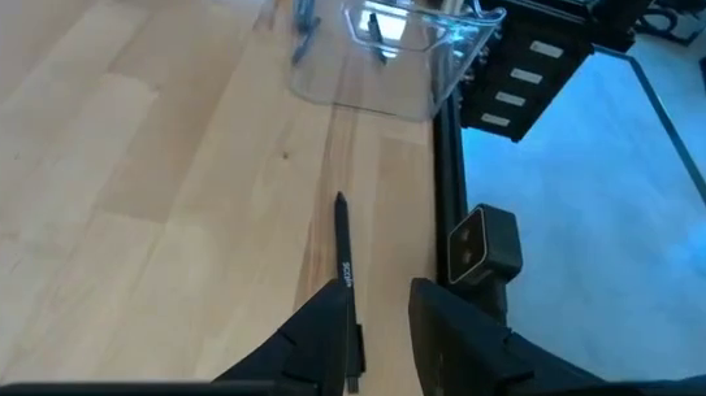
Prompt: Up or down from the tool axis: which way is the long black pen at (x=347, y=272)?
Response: Down.

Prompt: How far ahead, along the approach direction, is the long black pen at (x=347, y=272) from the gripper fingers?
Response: 16.4 centimetres.

